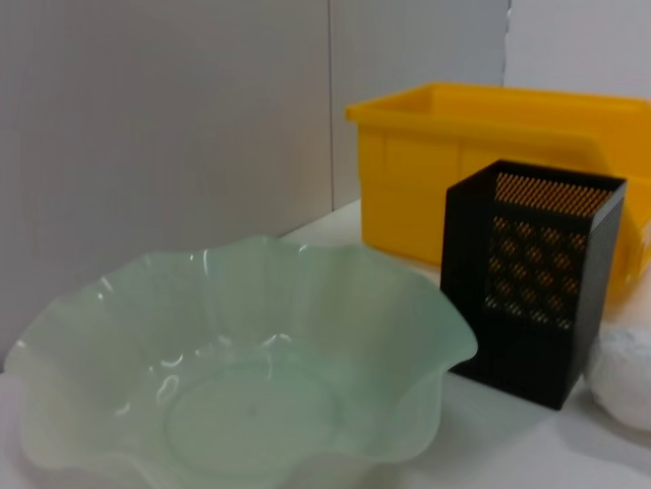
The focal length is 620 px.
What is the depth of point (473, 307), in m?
0.33
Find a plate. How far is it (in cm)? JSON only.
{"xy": [234, 367], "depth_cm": 36.1}
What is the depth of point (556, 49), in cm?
81.6
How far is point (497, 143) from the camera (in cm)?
40.9
